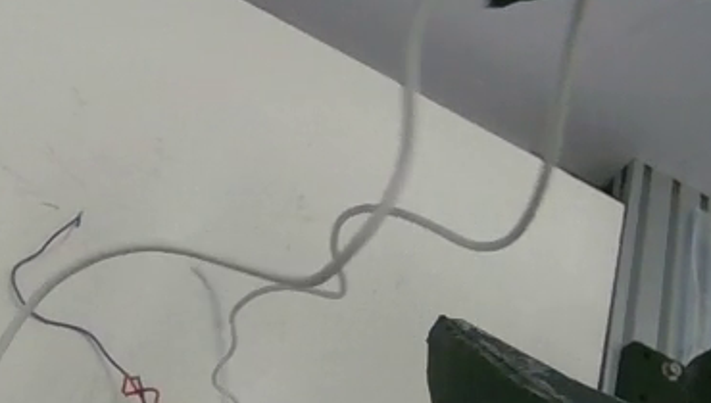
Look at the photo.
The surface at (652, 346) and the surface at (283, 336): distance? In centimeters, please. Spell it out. Thirty-two centimetres
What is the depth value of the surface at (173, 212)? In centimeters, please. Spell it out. Fifty-nine centimetres
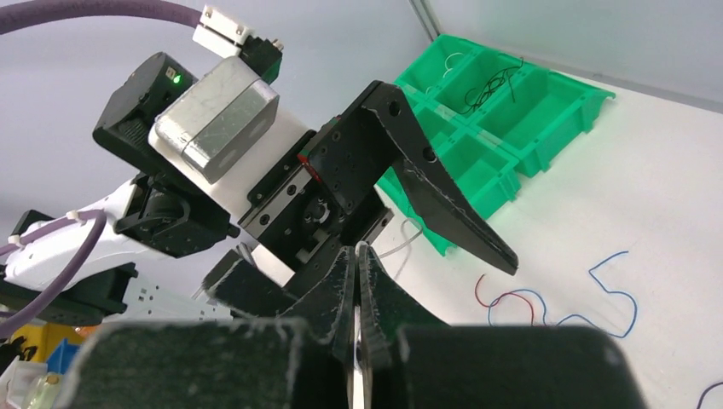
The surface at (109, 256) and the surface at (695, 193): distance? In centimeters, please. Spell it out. Sixty-six centimetres
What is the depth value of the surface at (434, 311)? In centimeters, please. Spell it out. Fifty-eight centimetres
